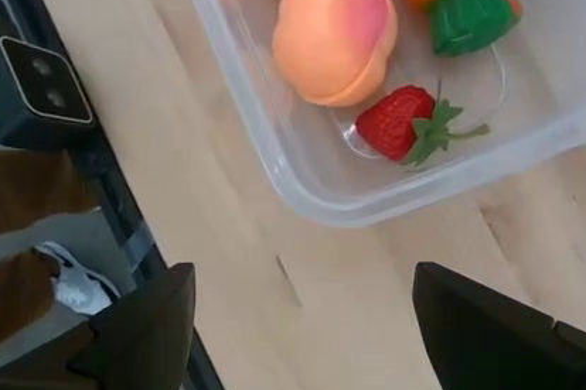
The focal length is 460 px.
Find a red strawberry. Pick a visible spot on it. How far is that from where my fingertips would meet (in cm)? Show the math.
Where the fingertips would meet: at (313, 279), depth ≈ 10.9 cm
Red strawberry: at (399, 123), depth ≈ 18.7 cm
Ahead = object depth - fingertip depth = 18.7 - 10.9 = 7.8 cm
Right of the fingertips ≈ 4.3 cm
Down from the fingertips ≈ -5.1 cm
Total distance = √(ahead² + right² + down²) = √(7.8² + 4.3² + (-5.1)²) = 10.3 cm
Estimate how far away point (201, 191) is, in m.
0.238
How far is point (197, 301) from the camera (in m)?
0.239
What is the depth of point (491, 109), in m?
0.203
